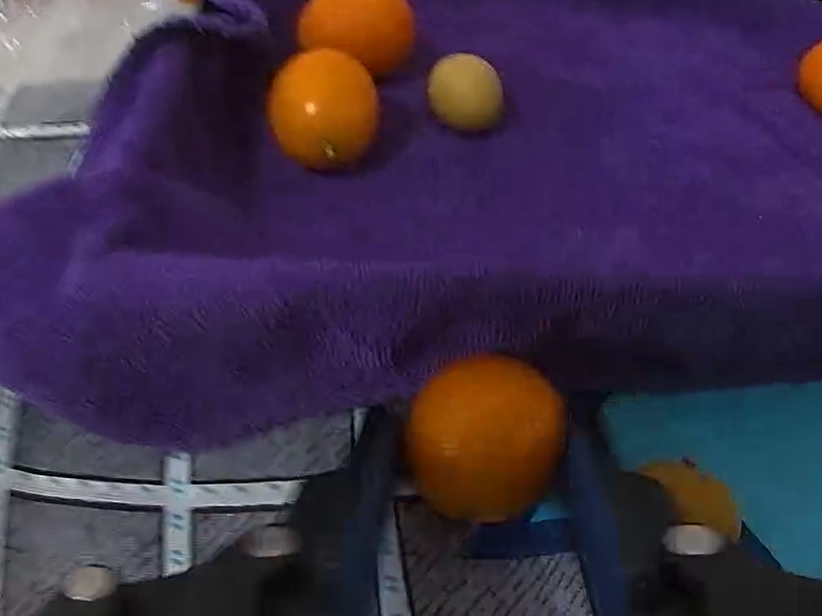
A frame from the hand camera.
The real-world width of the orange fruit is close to 30 mm.
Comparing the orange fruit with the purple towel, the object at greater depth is the purple towel.
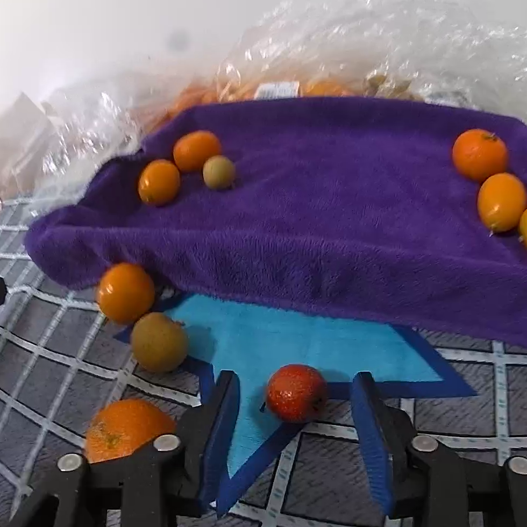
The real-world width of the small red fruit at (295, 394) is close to 20 mm.
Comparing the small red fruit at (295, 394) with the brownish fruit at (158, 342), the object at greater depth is the brownish fruit.
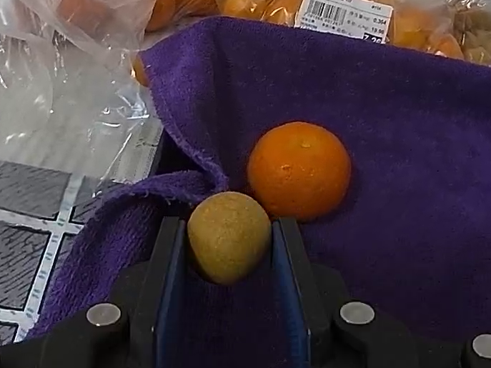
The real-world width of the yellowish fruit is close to 23 mm.
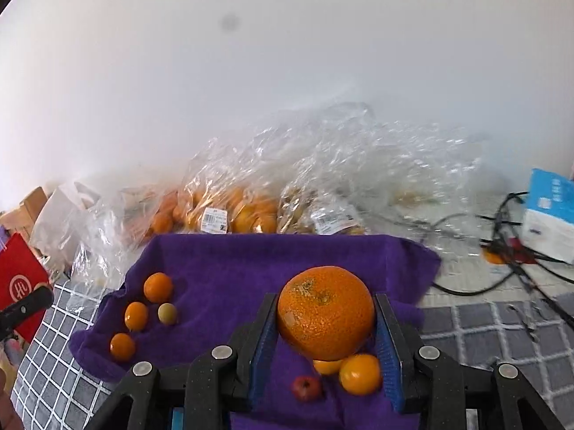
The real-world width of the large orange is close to 40 mm.
